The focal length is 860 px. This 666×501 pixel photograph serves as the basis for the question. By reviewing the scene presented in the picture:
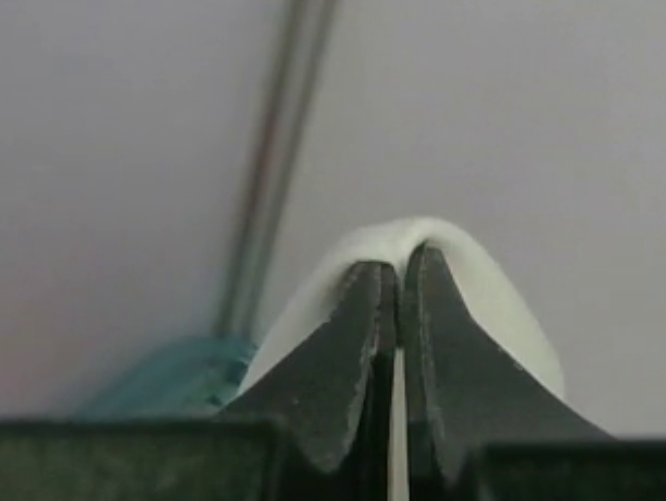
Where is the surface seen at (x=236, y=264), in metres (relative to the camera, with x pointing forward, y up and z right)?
(0.735, -0.011, -0.080)

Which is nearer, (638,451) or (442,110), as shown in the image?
(638,451)

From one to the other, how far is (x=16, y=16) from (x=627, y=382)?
424 mm

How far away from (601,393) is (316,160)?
27.0 cm

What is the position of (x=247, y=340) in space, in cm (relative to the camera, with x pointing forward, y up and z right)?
(77.0, -7.8, -7.4)

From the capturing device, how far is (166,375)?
0.720 meters

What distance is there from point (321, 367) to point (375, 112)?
1.698 ft

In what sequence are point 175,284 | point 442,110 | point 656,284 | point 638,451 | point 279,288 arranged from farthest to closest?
point 279,288, point 175,284, point 442,110, point 656,284, point 638,451

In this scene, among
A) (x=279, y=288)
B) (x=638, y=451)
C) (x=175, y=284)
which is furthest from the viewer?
(x=279, y=288)

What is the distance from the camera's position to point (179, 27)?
0.481 meters

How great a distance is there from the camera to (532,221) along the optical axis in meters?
0.551

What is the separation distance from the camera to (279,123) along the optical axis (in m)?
0.632

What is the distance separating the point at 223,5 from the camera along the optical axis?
0.495 m

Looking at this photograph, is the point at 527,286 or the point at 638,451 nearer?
the point at 638,451

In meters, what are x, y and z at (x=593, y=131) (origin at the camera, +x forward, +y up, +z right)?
(0.491, 0.070, 0.154)

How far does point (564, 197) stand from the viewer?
52.5 centimetres

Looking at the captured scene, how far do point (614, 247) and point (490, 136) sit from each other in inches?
4.14

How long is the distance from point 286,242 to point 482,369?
2.101 ft

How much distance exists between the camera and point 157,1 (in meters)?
0.455

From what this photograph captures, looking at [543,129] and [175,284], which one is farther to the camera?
[175,284]

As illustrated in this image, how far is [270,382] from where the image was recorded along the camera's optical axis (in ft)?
0.298

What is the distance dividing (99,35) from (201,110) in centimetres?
11.8

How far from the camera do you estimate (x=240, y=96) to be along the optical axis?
0.573 meters
